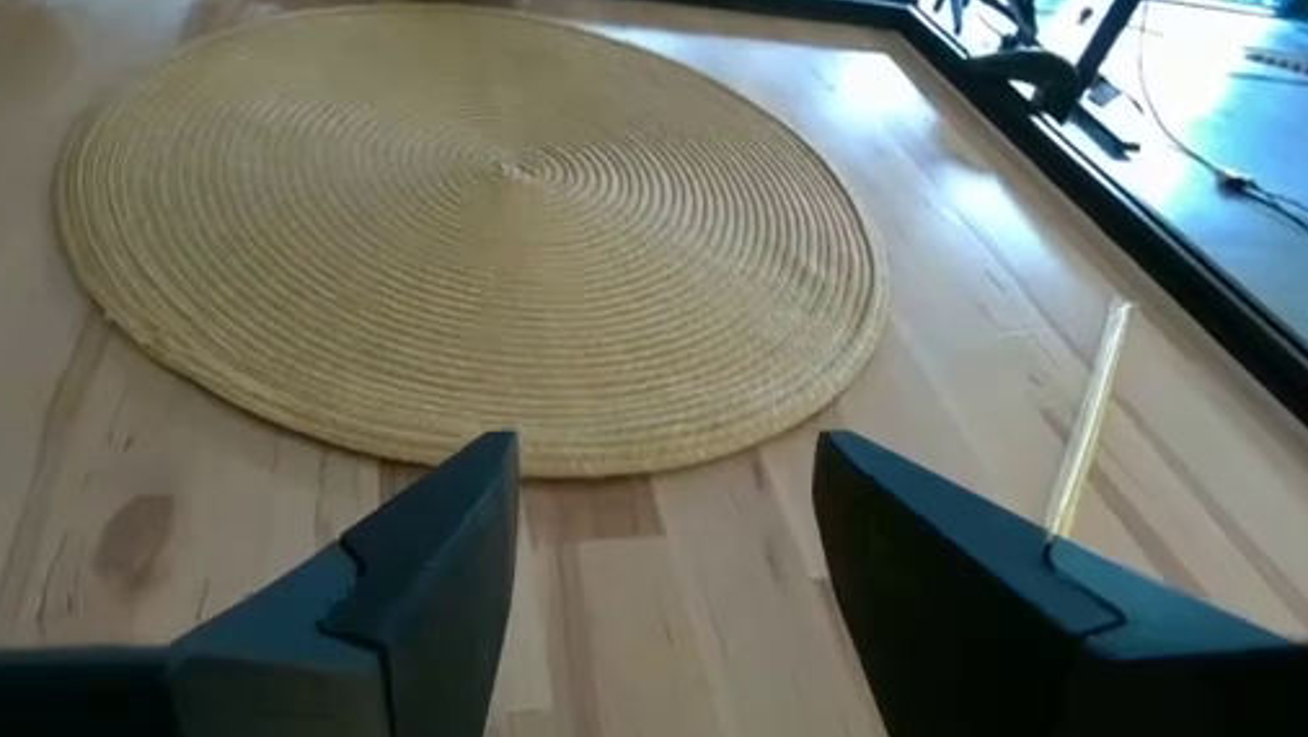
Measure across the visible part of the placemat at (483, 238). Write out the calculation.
True size ~ 33.5 cm
Endpoints: (52, 189), (884, 285)
Apparent size = sqrt((884 - 52)**2 + (285 - 189)**2) = 838 px
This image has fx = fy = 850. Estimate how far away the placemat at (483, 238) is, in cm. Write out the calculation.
Depth = focal length * true size / apparent size = 850 * 33.5 / 838 = 34.0 cm
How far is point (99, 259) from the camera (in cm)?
28.7
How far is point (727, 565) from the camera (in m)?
0.251
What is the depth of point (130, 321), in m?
0.270
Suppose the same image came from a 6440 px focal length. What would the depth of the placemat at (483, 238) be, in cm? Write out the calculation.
Depth = focal length * true size / apparent size = 6440 * 33.5 / 838 = 257.4 cm
